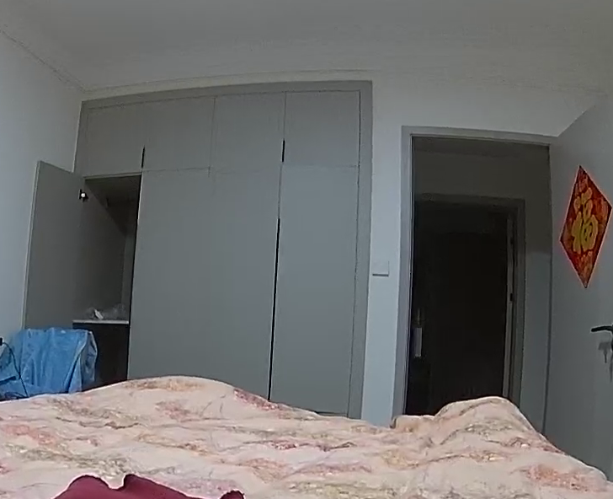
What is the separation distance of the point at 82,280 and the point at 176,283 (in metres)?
0.720

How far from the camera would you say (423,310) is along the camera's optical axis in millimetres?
4660

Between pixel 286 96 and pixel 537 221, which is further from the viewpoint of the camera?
pixel 537 221

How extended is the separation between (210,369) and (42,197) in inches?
54.46

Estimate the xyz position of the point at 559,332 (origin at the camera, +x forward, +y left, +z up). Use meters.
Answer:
(2.966, -1.281, -0.362)

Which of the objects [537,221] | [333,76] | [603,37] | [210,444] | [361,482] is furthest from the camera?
[537,221]

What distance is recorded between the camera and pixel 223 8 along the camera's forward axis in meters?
3.239

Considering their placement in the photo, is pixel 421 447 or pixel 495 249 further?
pixel 495 249

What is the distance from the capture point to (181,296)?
11.208 ft

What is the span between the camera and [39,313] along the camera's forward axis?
3.286 metres

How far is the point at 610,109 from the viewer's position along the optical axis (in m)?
2.446

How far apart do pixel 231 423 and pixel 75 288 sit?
2351mm

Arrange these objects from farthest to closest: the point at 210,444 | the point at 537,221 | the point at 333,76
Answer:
the point at 537,221 > the point at 333,76 > the point at 210,444

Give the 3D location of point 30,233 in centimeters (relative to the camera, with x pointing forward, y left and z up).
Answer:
(324.6, 151.0, 14.3)

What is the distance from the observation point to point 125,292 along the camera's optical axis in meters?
4.132

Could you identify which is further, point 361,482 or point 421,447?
point 421,447

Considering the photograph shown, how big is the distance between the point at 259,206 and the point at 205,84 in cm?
85.8

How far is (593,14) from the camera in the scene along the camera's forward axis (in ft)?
9.257

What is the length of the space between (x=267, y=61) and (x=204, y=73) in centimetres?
38.4

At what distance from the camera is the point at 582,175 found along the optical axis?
2769 mm

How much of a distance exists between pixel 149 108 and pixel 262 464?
305.2cm

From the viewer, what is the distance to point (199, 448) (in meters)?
1.201

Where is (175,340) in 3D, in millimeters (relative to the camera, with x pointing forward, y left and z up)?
(3373, 721, -491)
